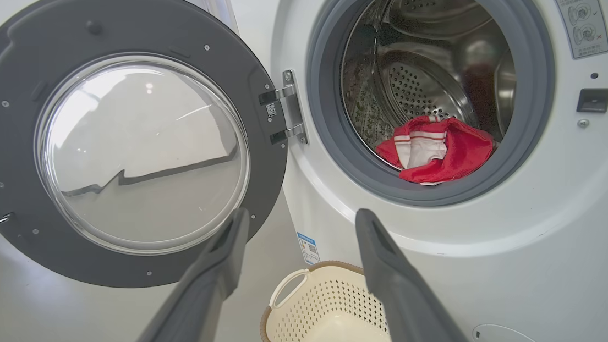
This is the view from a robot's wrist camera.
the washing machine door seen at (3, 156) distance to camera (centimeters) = 28.8
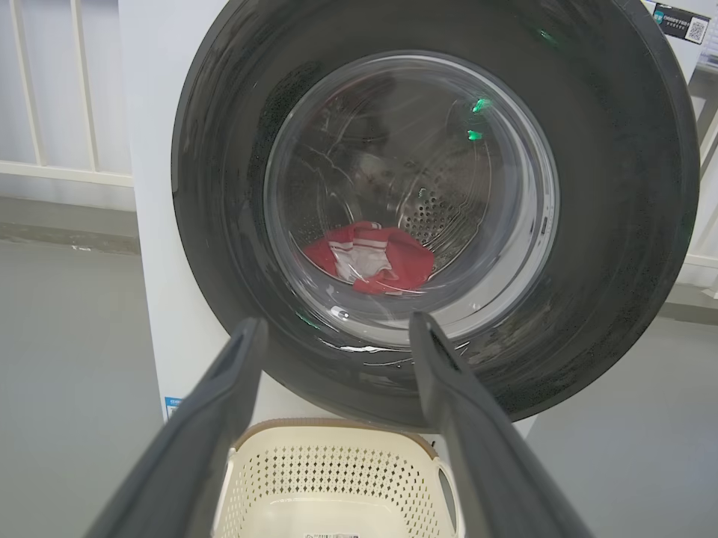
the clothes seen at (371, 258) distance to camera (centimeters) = 51.6
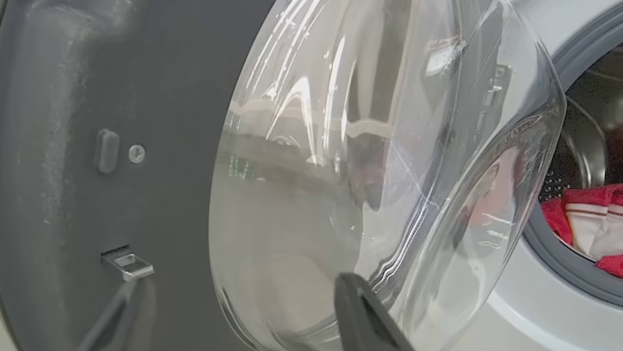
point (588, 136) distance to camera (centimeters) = 75.4
